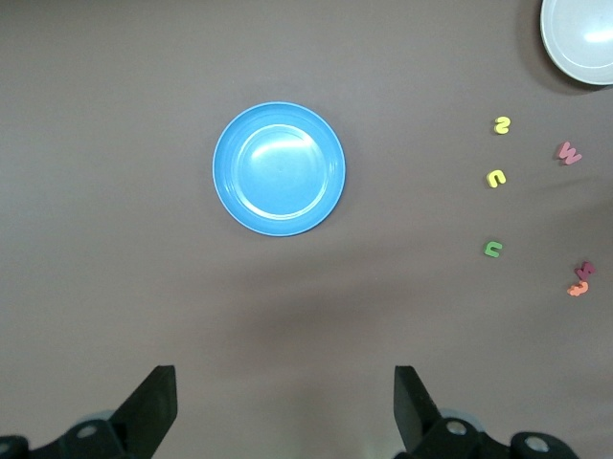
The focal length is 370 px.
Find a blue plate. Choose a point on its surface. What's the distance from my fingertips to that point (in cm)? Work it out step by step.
Where the fingertips would meet: at (286, 373), depth ≈ 16.4 cm
Blue plate: at (278, 158), depth ≈ 56.5 cm
Ahead = object depth - fingertip depth = 56.5 - 16.4 = 40.1 cm
Right of the fingertips ≈ -3.7 cm
Down from the fingertips ≈ -17.7 cm
Distance = sqrt(ahead^2 + right^2 + down^2) = sqrt(40.1^2 + (-3.7)^2 + (-17.7)^2) = 44.0 cm
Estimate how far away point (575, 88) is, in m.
0.554
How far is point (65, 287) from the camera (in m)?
0.603
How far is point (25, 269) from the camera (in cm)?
59.8
